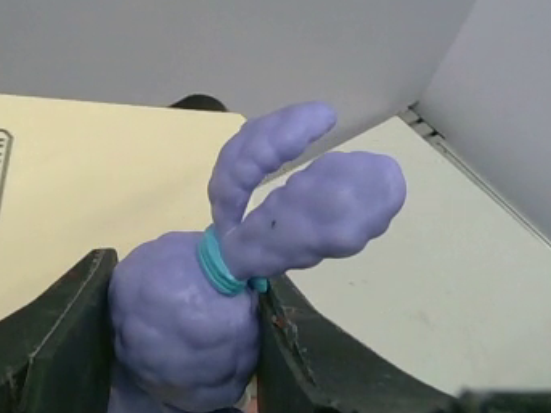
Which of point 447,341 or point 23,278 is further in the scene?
point 447,341

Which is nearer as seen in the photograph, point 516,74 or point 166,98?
point 166,98

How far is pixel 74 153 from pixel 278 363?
147 millimetres

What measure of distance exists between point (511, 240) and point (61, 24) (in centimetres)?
65.6

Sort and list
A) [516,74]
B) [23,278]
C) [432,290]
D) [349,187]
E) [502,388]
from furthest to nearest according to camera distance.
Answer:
[516,74], [432,290], [502,388], [23,278], [349,187]

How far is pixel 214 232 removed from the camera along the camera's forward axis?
12.3 centimetres

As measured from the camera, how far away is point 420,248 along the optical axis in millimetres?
820

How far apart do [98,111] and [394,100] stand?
762 mm

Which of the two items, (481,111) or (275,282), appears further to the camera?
(481,111)

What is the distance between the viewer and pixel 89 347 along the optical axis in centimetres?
10.8

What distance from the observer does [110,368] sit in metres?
0.130

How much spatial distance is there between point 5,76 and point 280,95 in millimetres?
341

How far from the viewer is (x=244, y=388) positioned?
13.0cm

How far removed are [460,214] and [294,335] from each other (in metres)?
0.817

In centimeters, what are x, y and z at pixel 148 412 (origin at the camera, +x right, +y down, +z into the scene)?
(-2.8, 4.5, 13.8)

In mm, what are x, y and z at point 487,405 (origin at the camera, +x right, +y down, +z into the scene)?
(11, 11, 35)

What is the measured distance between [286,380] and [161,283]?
0.132ft

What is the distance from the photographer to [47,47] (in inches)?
17.58

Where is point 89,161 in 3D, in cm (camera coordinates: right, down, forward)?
(-6.5, -1.6, 21.5)

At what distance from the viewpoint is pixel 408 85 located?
0.935 m

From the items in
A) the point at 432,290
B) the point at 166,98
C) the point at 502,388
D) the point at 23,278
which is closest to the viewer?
the point at 23,278

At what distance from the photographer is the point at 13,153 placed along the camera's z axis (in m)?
0.210

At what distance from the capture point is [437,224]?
85.5 cm
